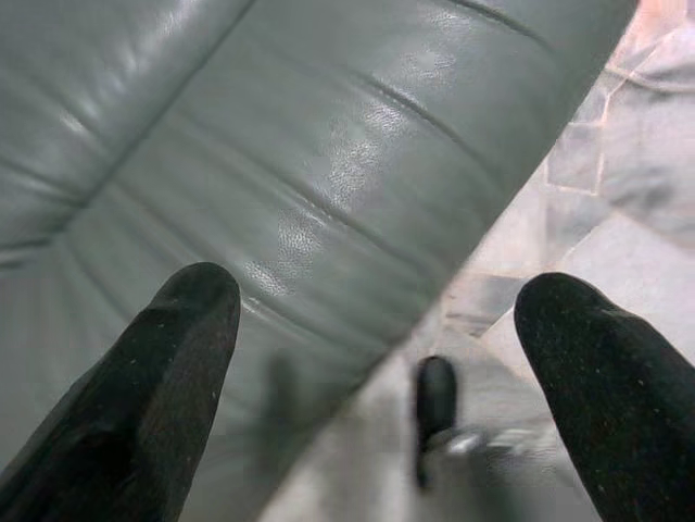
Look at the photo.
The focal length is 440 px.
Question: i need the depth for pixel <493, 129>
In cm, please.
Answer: ~26.6cm.

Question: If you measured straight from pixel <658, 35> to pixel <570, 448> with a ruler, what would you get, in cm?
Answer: ~84.2cm.

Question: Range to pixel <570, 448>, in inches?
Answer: ~3.2in.

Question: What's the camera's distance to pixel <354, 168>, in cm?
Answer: ~24.3cm.

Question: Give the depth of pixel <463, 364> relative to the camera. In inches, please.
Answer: ~26.1in.

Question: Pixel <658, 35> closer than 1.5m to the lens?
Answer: Yes.

